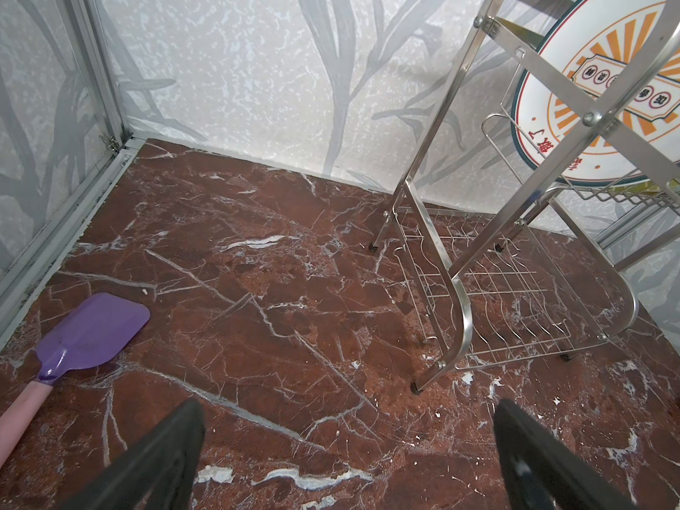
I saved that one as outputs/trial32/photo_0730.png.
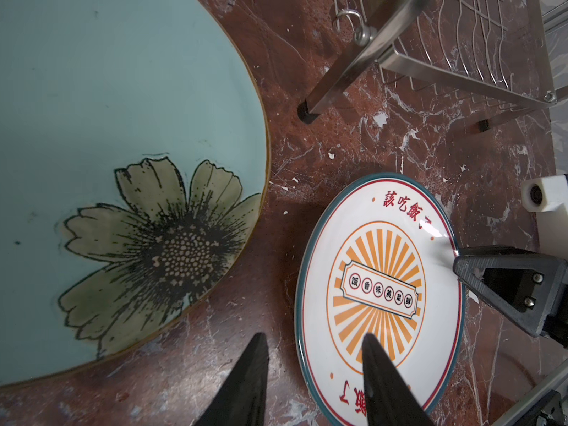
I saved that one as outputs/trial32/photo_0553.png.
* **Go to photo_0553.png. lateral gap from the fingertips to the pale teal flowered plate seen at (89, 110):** left 4 inches
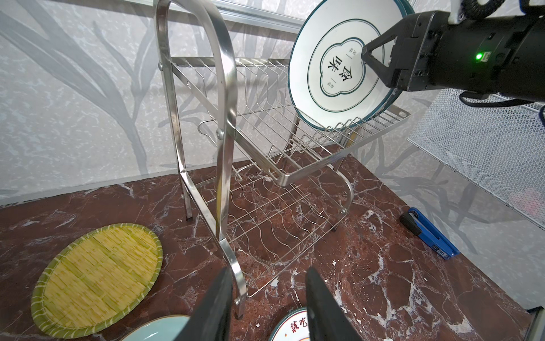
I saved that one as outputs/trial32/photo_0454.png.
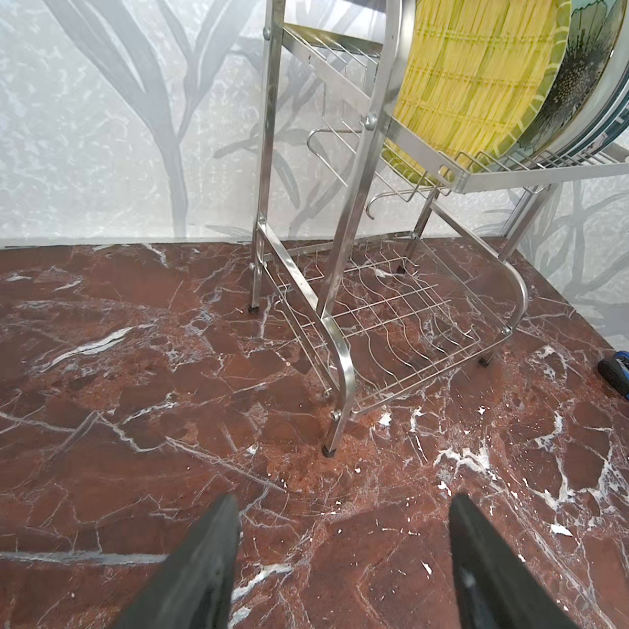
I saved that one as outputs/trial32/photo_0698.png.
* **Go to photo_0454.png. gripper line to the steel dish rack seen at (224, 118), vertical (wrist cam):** up 2 inches
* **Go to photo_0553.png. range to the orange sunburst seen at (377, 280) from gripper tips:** 5 inches
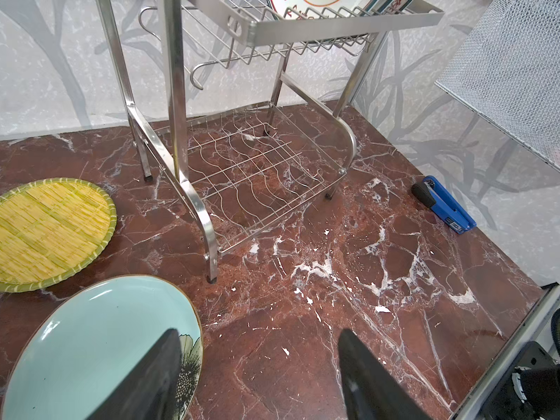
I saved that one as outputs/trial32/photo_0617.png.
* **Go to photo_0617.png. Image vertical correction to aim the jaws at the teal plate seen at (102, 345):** down
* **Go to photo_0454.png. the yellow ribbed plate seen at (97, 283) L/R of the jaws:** left
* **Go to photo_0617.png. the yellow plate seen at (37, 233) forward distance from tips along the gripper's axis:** 10 inches
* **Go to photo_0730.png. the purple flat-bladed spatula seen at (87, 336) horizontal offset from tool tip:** left 11 inches
